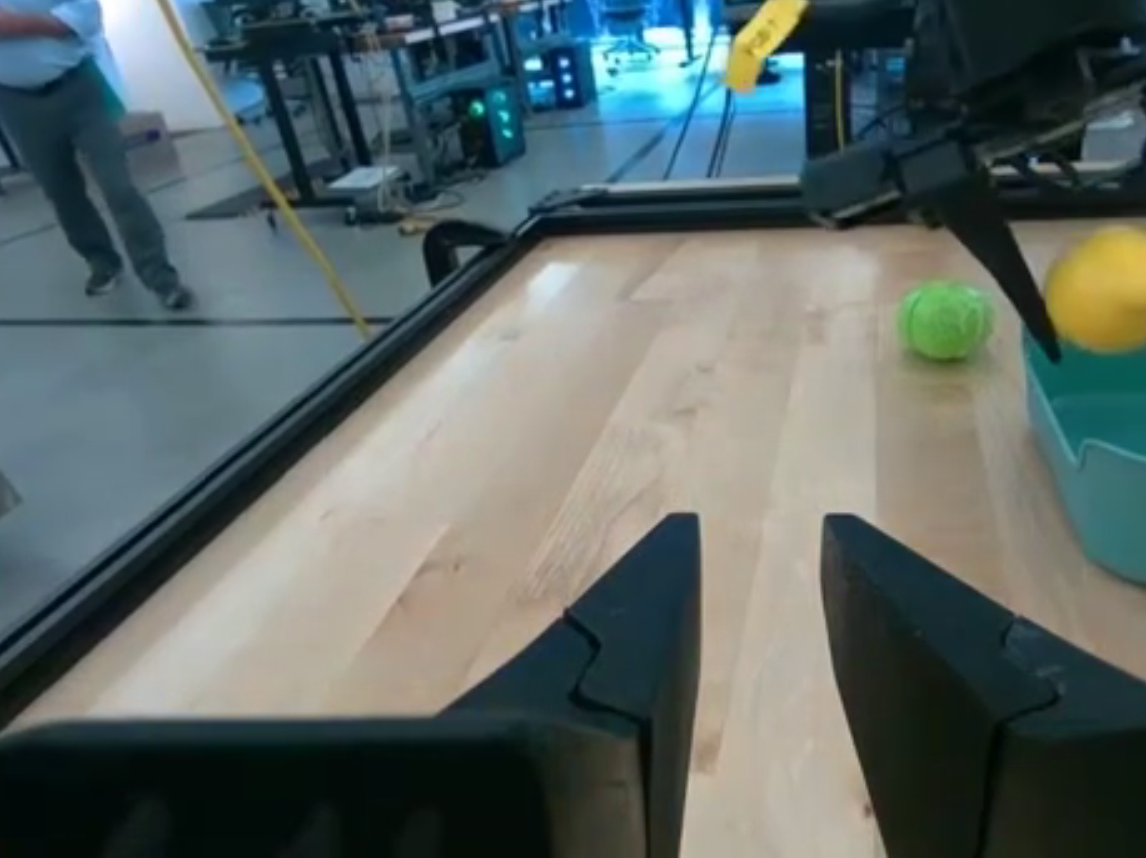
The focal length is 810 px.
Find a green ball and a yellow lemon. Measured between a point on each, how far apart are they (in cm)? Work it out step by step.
Green ball: pixel (944, 316), depth ≈ 43.1 cm
Yellow lemon: pixel (1117, 281), depth ≈ 26.1 cm
Offset in the image plane ≈ 1.0 cm
Depth offset = 43.1 - 26.1 = 17.0 cm
Distance = √(offset in the image plane² + depth offset²) = √(1.0² + 17.0²) = 17.0 cm
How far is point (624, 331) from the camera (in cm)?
53.1
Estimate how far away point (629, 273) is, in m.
0.626
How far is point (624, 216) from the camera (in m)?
0.717
